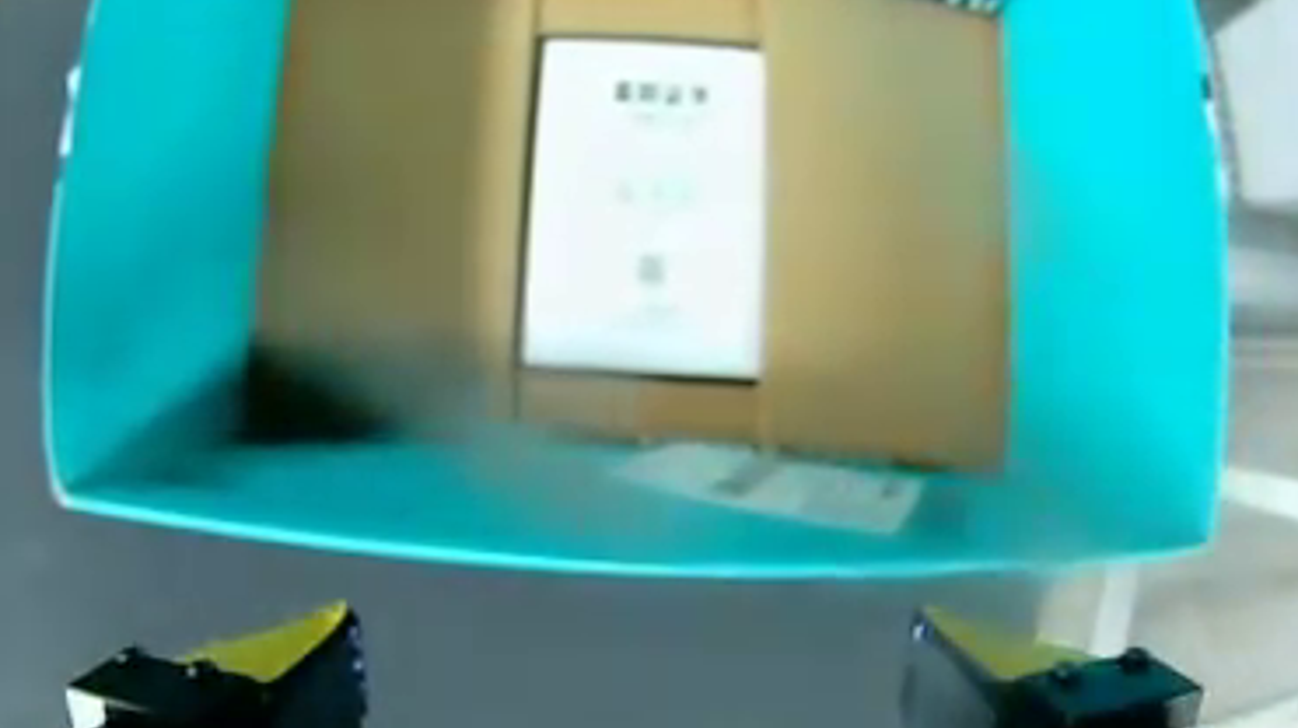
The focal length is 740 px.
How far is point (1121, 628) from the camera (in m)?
0.362
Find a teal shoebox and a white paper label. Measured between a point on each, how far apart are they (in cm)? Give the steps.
Teal shoebox: pixel (152, 166), depth: about 24.0 cm
White paper label: pixel (645, 201), depth: about 34.8 cm
Gap across the image: about 19.5 cm
Depth gap = 34.8 - 24.0 = 10.8 cm
Straight-line distance = sqrt(gap across the image^2 + depth gap^2) = sqrt(19.5^2 + 10.8^2) = 22.3 cm
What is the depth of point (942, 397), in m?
0.347
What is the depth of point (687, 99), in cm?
34.6
